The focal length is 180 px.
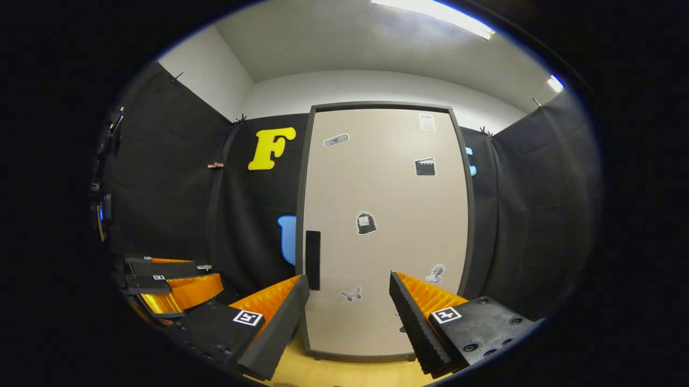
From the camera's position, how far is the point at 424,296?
8.9cm

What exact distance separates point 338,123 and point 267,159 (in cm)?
66.5

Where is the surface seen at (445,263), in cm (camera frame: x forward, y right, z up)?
(29.0, 20.9, -15.6)

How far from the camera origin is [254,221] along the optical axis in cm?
81.8

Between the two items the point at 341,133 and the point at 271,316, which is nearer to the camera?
the point at 271,316

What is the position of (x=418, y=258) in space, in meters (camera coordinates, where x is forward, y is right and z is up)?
(0.308, 0.148, -0.139)

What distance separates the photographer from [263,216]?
0.823 m

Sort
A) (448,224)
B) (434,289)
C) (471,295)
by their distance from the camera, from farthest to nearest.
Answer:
(471,295), (448,224), (434,289)

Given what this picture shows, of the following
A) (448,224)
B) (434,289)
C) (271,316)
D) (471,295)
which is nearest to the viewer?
(271,316)

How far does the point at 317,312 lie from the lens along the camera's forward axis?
1.063ft

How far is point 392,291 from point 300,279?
8.2 centimetres

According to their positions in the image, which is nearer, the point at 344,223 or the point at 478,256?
the point at 344,223

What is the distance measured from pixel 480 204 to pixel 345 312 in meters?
1.018

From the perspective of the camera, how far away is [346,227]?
34.8 cm

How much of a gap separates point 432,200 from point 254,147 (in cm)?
103.3

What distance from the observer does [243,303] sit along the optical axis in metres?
0.075

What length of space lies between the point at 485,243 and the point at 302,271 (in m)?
1.017

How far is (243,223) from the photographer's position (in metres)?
0.810

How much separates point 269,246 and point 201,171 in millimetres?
658

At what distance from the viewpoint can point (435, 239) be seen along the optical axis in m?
0.306

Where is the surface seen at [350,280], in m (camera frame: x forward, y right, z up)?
(0.327, 0.011, -0.200)

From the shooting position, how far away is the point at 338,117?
40.2 cm
